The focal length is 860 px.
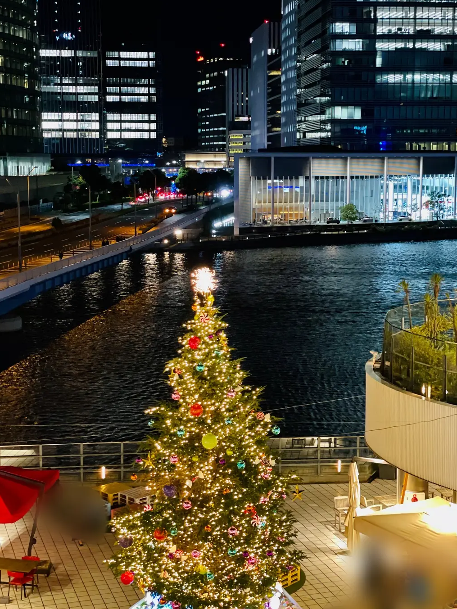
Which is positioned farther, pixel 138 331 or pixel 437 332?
pixel 138 331

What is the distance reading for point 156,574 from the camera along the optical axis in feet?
38.9

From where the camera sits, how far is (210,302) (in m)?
12.1

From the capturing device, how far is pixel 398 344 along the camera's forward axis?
568 inches

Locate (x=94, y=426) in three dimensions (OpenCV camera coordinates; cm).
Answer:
(-555, 505, 3559)

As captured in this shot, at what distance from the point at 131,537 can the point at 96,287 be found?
6634 centimetres

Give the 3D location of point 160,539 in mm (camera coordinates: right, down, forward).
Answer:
(-933, 3210, 11764)

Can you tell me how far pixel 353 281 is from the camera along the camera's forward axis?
7763 cm

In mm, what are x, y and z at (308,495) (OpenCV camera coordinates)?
(1761, 4230, 19088)

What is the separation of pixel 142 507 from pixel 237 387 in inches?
89.1

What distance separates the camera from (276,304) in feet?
219

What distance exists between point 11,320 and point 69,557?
140ft

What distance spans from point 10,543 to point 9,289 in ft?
127

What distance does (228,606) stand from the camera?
38.6 ft

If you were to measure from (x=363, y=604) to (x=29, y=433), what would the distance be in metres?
26.2

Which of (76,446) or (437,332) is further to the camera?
(76,446)

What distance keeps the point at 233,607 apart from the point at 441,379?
15.2 ft

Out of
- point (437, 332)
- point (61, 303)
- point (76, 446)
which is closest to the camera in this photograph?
point (437, 332)

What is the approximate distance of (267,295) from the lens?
70085 millimetres

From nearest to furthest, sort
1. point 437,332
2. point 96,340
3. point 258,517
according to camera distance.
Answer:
point 258,517, point 437,332, point 96,340

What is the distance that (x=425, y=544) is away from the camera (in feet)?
40.7

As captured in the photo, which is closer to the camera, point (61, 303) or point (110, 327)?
point (110, 327)

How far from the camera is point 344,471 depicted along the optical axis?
2084cm
